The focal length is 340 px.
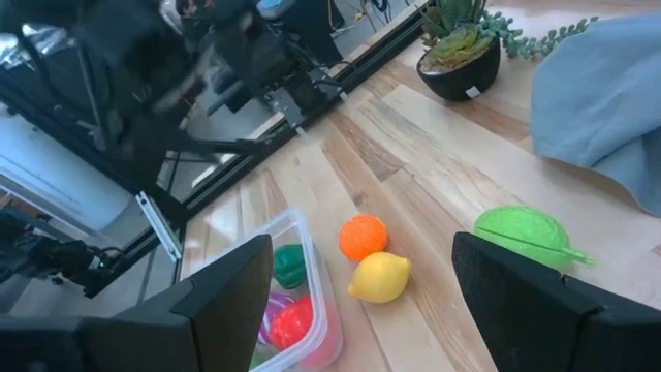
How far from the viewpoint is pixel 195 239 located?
0.630 m

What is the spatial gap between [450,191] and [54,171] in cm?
426.7

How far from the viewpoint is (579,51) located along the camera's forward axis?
30.3cm

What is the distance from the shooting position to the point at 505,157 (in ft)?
1.131

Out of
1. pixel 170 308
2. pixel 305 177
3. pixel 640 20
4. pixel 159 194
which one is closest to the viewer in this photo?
pixel 170 308

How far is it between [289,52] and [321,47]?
0.518 metres

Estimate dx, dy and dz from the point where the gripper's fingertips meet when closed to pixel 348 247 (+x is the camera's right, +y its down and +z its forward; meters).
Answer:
(0.007, 0.042, 0.238)

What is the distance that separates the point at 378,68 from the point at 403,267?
1.570 ft

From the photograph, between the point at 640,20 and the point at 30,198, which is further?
the point at 30,198

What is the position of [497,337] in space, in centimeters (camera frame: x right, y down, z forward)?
(4.1, 3.7, 8.3)

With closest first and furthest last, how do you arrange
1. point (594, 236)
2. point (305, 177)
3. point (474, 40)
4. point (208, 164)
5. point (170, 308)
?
point (170, 308) < point (594, 236) < point (474, 40) < point (305, 177) < point (208, 164)

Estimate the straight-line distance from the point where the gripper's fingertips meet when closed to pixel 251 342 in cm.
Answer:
4.4

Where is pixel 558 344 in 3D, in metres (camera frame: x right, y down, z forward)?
(0.043, 0.030, 0.064)

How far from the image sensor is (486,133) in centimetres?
38.0

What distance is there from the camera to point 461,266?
0.332ft

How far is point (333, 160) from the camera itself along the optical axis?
534mm

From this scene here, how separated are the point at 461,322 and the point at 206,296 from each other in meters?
0.251

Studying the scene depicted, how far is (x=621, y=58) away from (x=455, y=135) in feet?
0.544

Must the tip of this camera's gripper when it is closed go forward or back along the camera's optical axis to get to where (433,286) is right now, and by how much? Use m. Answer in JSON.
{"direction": "forward", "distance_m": 0.188}

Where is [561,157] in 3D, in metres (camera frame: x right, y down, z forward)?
(0.190, -0.026, 0.275)

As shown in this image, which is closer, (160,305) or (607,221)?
(160,305)

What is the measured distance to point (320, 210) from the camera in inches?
18.38

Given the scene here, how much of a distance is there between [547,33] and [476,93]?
0.131m

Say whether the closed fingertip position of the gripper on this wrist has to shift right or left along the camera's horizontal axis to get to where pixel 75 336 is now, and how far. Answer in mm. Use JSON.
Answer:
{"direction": "left", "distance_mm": 38}

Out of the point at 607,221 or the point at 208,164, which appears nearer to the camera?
the point at 607,221

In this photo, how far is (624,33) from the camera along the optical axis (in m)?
0.281

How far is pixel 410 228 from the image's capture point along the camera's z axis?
356 millimetres
